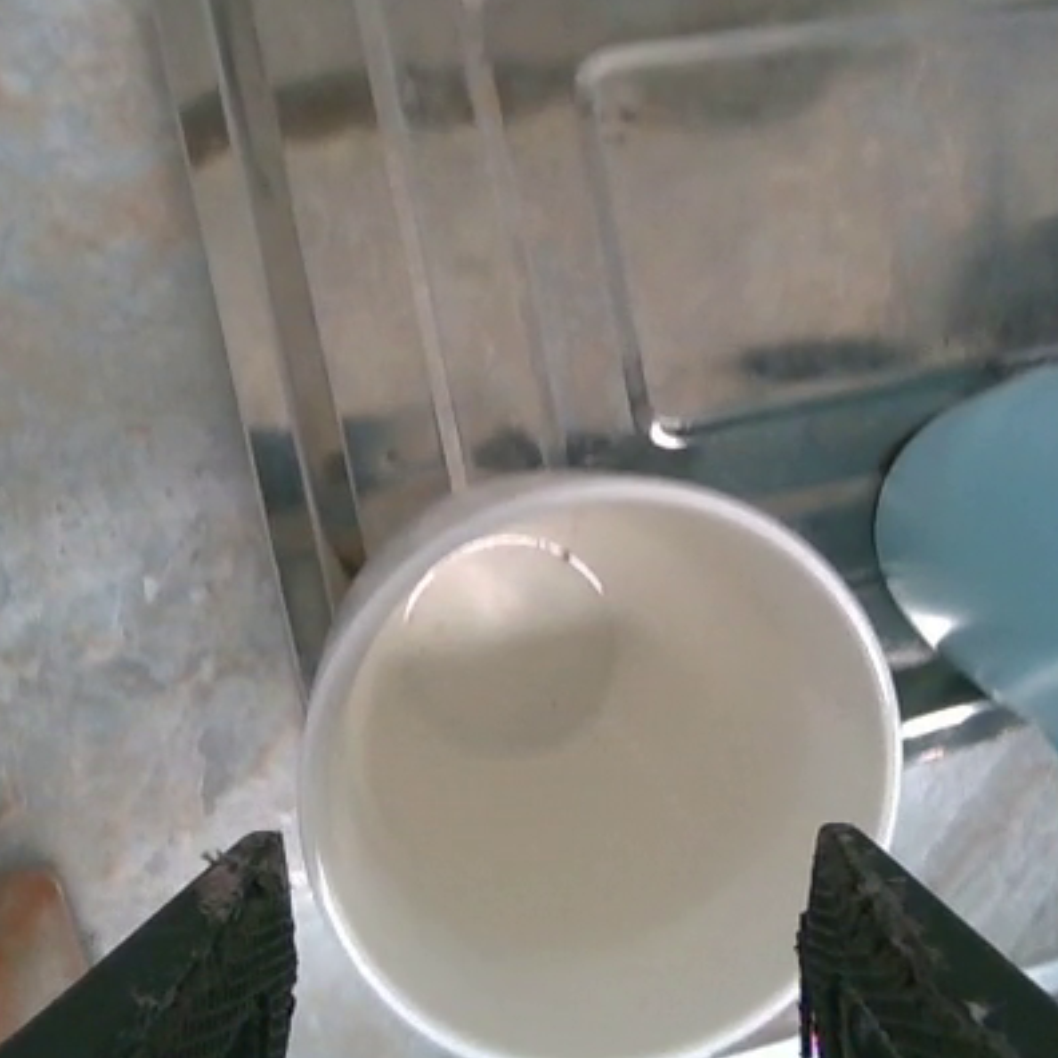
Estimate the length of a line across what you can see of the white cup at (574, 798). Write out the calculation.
Physical span ≈ 8.1 cm
Edge pixels: (441, 1049), (734, 500)
Span in pixels = √((734 − 441)² + (1049 − 500)²) = 622 px
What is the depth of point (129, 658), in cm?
22.3
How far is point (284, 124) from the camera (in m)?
0.221
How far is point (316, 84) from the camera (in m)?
0.221
